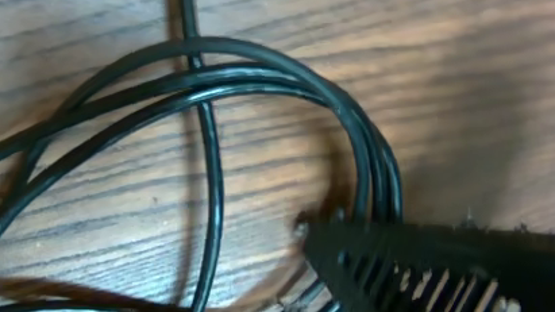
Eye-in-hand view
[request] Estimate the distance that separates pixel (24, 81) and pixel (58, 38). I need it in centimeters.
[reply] 1.6 cm
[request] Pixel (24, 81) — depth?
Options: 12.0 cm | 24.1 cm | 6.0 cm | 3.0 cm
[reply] 12.0 cm
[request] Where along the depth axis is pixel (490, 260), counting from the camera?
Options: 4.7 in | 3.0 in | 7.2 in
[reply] 4.7 in
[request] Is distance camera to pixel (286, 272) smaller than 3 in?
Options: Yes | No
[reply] No
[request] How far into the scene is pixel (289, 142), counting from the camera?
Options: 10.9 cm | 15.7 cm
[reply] 15.7 cm
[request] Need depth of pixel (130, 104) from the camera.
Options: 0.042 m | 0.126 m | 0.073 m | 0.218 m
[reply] 0.126 m
